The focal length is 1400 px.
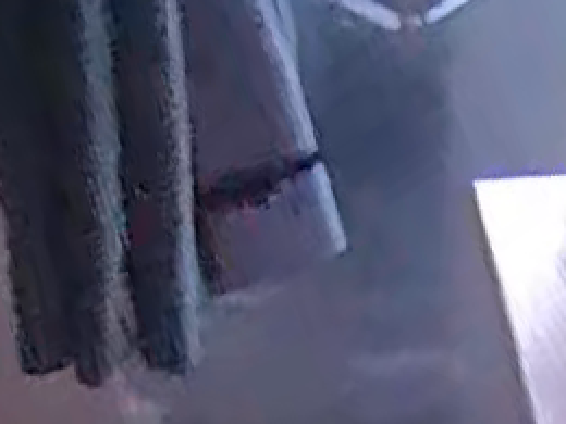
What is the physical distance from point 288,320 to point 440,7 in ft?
1.148

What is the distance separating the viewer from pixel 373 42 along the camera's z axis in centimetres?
102.7

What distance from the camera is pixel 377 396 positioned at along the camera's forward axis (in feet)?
4.411

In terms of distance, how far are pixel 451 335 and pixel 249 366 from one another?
0.631 ft

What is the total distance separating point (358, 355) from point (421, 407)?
9.7cm

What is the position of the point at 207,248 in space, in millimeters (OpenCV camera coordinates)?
(-39, 19, 729)

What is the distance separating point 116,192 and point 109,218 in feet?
0.061

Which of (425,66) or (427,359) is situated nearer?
(425,66)

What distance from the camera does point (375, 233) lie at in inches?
46.87

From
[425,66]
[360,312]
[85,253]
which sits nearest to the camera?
[85,253]

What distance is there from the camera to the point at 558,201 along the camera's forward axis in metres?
0.608

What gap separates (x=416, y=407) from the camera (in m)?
1.361

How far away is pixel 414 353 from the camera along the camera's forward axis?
133.8 centimetres

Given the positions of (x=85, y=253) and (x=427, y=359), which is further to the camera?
(x=427, y=359)

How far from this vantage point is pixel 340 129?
3.510ft

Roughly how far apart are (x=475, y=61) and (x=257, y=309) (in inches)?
12.21

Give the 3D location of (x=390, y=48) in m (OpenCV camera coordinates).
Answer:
(0.081, -0.123, 1.045)

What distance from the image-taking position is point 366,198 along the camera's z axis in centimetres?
115.2

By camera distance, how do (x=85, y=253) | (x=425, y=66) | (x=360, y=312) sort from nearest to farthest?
1. (x=85, y=253)
2. (x=425, y=66)
3. (x=360, y=312)

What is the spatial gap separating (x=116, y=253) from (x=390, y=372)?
28.04 inches

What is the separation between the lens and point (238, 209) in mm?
711

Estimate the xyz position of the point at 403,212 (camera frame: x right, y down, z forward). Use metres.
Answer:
(0.102, 0.000, 1.176)
